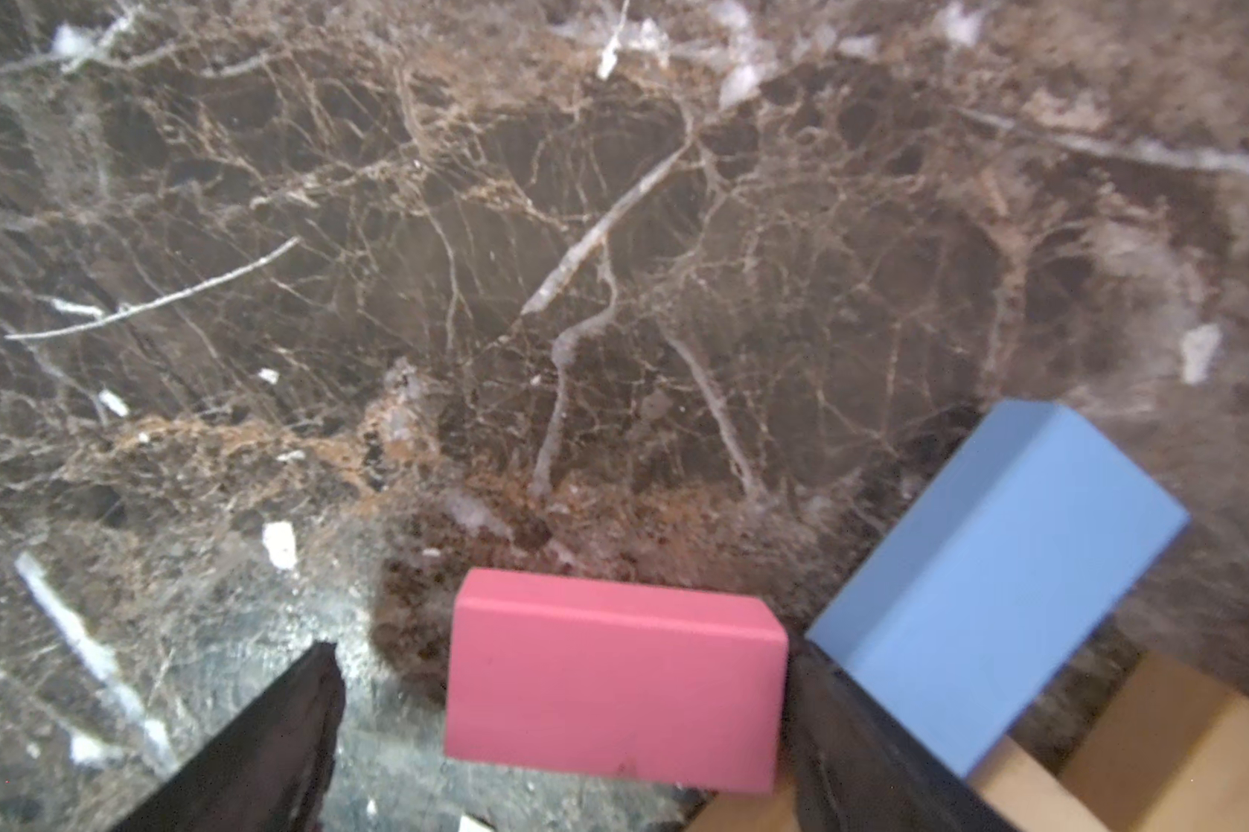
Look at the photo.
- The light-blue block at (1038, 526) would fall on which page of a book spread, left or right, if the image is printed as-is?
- Right.
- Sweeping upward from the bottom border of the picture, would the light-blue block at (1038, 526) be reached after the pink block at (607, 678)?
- Yes.
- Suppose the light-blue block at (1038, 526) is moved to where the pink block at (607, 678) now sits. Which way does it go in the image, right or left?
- Left.
